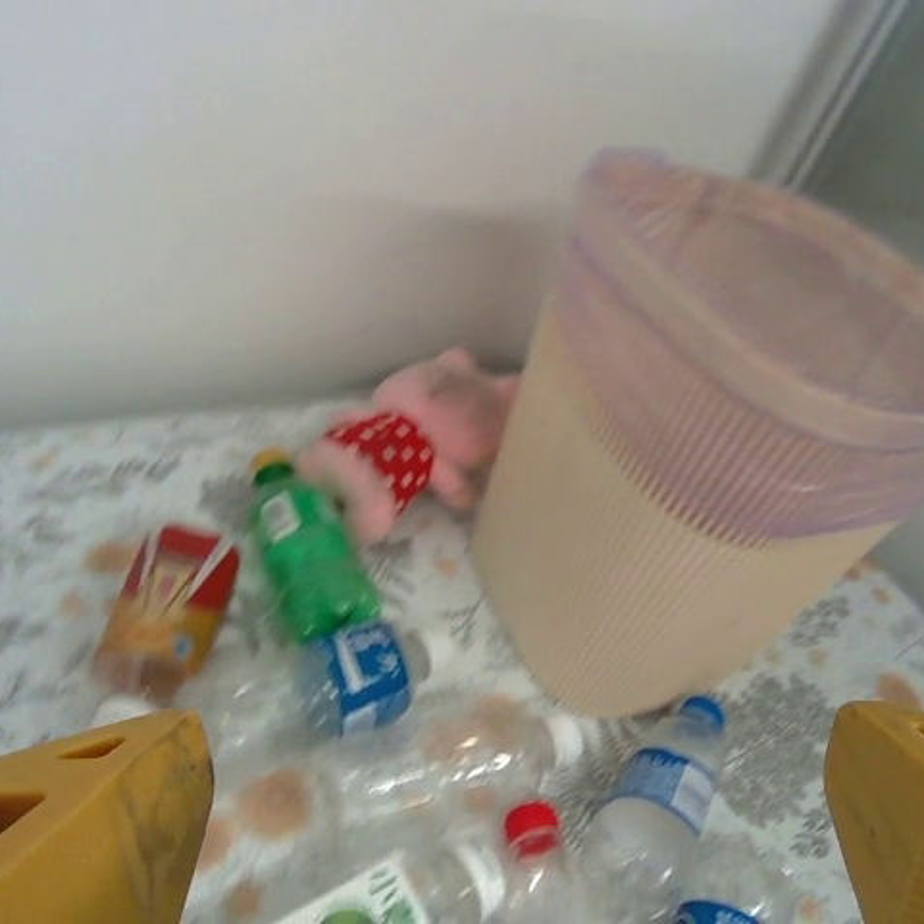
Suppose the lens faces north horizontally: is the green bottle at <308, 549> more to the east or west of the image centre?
west
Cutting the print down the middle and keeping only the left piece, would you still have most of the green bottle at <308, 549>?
yes
